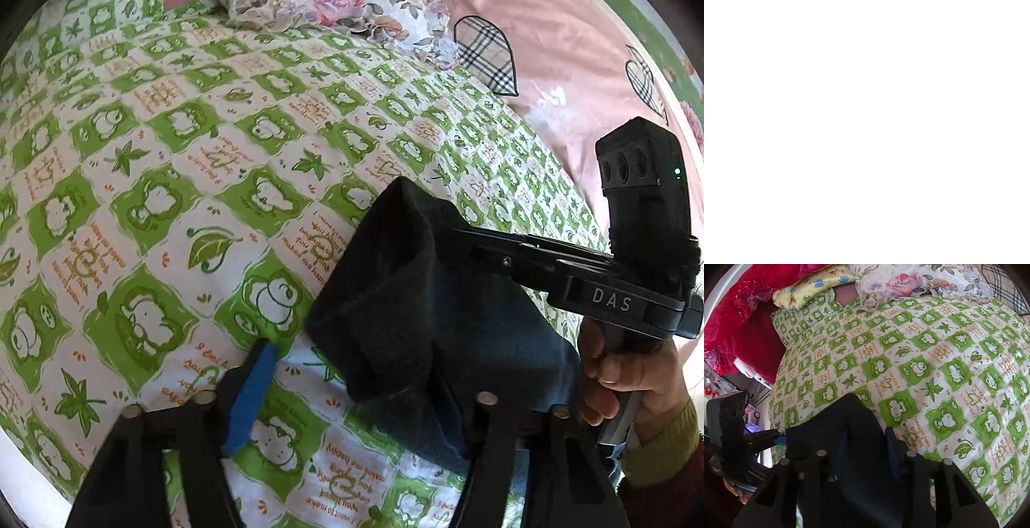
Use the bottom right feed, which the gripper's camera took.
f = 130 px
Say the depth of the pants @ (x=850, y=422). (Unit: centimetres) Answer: 13cm
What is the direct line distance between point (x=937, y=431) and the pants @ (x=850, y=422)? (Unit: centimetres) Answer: 9cm
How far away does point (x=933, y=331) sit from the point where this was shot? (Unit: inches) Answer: 6in
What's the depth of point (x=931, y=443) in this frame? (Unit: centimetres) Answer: 10cm
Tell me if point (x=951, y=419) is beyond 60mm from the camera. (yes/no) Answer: yes
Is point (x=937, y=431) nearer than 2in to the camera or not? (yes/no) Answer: no
